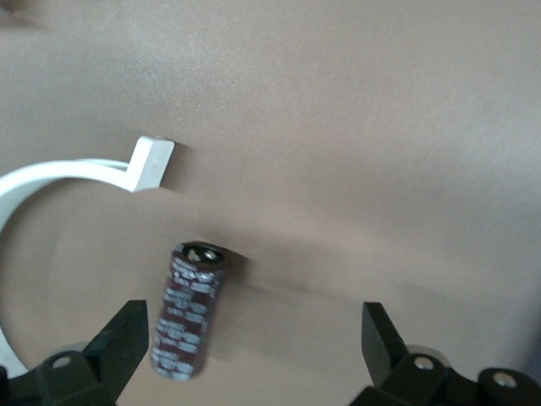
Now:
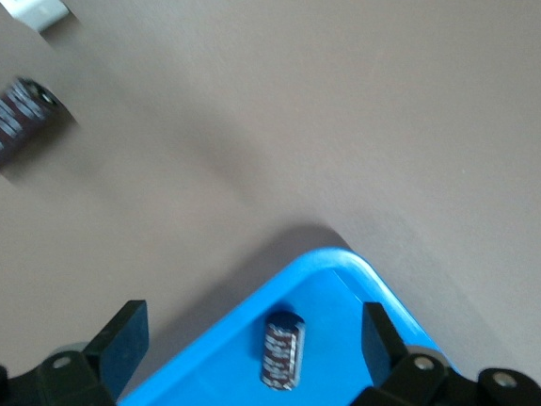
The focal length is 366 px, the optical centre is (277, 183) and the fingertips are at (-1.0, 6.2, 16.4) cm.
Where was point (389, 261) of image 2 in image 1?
out of view
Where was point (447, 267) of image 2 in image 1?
out of view
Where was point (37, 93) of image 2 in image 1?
[198, 258]
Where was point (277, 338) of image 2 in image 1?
out of view
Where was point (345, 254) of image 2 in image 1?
out of view
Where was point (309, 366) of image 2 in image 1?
out of view
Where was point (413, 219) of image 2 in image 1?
out of view
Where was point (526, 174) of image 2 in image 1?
out of view
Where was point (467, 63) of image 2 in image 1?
out of view
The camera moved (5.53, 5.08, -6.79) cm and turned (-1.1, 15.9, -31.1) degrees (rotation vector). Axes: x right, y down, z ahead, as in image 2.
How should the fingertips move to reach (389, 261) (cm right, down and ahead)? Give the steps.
Match in image 1: out of view, so can't triangulate
Depth ≈ 27.9 cm
Right of the camera = (x - centre x) × depth / focal length = (389 - 277) × 27.9 / 366 = 8.5 cm
Down from the camera = (y - centre y) × depth / focal length = (261 - 183) × 27.9 / 366 = 5.9 cm
Offset = (right, down, depth) - fingertips = (8.5, 5.9, 27.9) - (-1.0, 6.2, 16.4) = (9.5, -0.3, 11.5) cm
Between the fingers? no
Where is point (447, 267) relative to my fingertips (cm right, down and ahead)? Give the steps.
Match in image 1: out of view, so can't triangulate
Depth ≈ 28.5 cm
Right of the camera = (x - centre x) × depth / focal length = (447 - 277) × 28.5 / 366 = 13.2 cm
Down from the camera = (y - centre y) × depth / focal length = (267 - 183) × 28.5 / 366 = 6.5 cm
Offset = (right, down, depth) - fingertips = (13.2, 6.5, 28.5) - (-1.0, 6.2, 16.4) = (14.2, 0.3, 12.1) cm
Between the fingers? no
